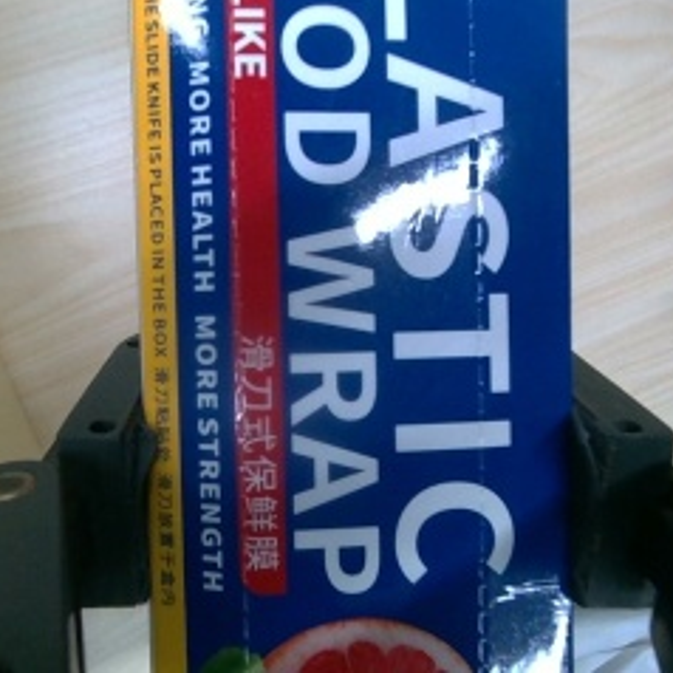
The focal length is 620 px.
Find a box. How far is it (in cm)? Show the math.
Position in the image: (352, 117)
Opposite edges: (141, 333), (568, 330)
Apparent size = √((568 - 141)² + (333 - 330)²) = 427 px
Physical size ≈ 5.5 cm
Distance = focal length × physical size / apparent size = 620 × 5.5 / 427 = 8.0 cm
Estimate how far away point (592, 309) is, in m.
0.323
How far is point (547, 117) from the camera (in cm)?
7.9
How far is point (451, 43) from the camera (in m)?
0.078
